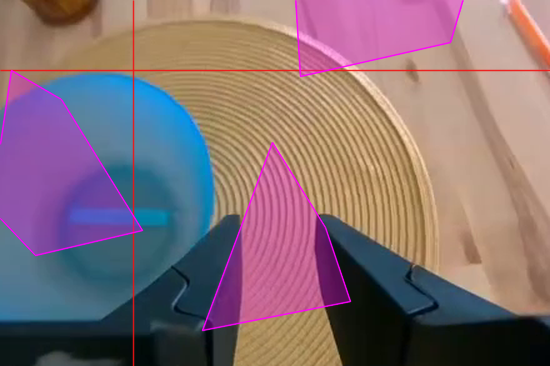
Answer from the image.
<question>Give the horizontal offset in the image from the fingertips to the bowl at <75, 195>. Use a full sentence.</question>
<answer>In the left-right direction, the bowl at <75, 195> is displaced from the claw by 5.6 in left.</answer>
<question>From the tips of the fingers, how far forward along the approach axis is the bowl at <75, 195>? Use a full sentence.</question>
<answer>Measured along the approach axis, the fingertips are short of the bowl at <75, 195> by 7.3 in.</answer>
